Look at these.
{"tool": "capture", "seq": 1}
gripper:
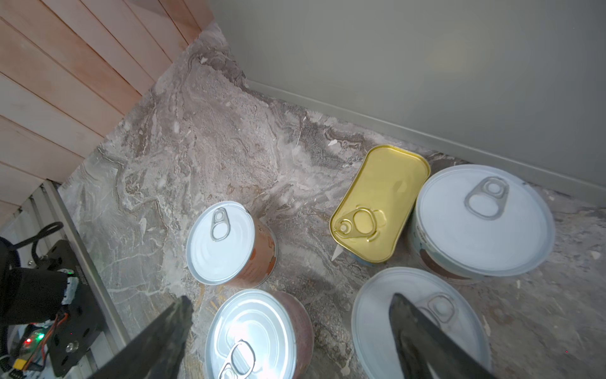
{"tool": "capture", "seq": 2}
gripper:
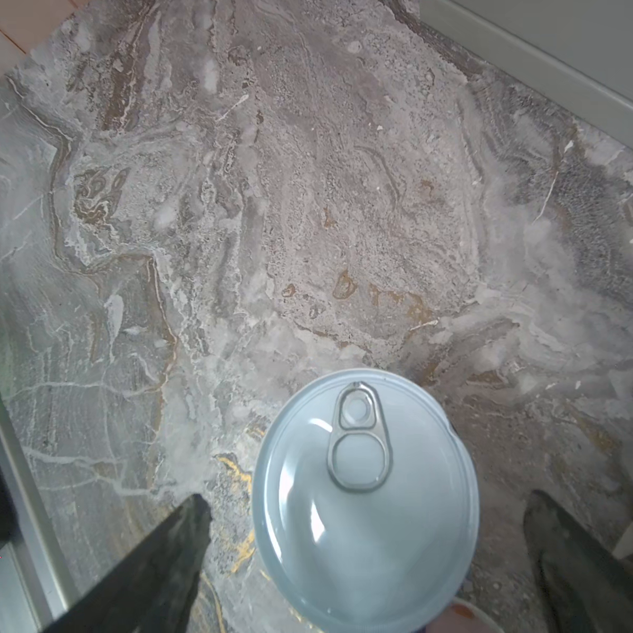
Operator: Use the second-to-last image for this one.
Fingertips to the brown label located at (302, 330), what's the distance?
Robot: That's about 9.8 cm.
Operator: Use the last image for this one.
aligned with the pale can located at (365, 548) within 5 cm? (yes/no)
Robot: Yes
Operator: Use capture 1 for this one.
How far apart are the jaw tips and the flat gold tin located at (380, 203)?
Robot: Looks like 12.7 cm.
